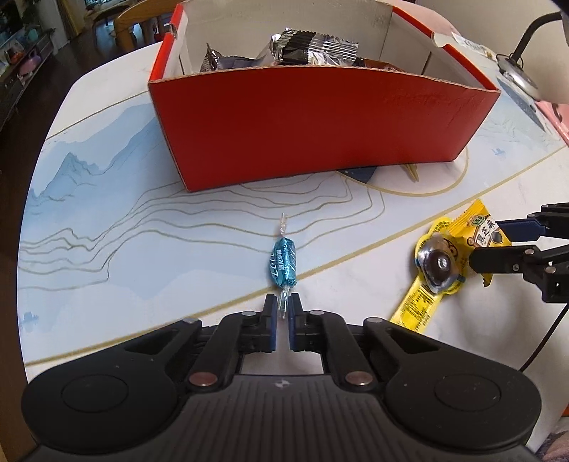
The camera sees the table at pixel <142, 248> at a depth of 0.186 metres.
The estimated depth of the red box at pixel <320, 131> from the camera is 0.173 metres.
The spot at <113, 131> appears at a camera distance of 0.242 metres.
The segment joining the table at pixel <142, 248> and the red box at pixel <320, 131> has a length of 0.158 metres.
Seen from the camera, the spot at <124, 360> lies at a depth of 0.060 metres.
